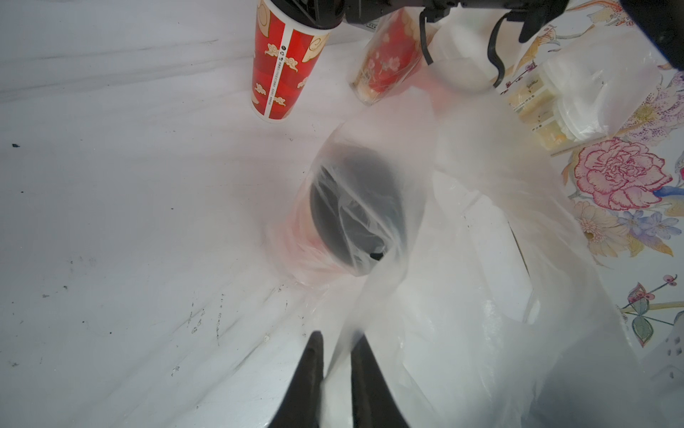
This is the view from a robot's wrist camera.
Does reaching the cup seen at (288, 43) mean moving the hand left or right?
left
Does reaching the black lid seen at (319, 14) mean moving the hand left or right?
left
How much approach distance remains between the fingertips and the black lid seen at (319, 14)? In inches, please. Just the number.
7.3
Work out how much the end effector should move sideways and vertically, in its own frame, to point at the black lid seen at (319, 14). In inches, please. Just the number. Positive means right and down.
-0.6, -5.2
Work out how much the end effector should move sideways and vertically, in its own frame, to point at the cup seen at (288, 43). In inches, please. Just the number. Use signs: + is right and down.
-1.9, -4.6
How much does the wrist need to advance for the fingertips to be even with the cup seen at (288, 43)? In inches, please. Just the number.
8.2
